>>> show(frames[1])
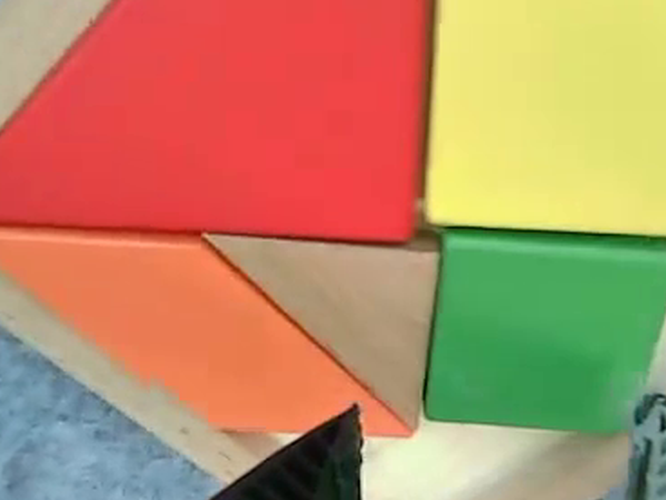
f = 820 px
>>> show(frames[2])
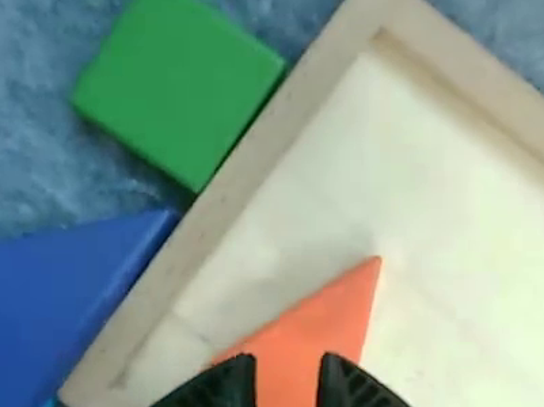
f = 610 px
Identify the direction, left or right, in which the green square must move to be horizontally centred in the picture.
Right.

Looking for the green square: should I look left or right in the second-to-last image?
Right.

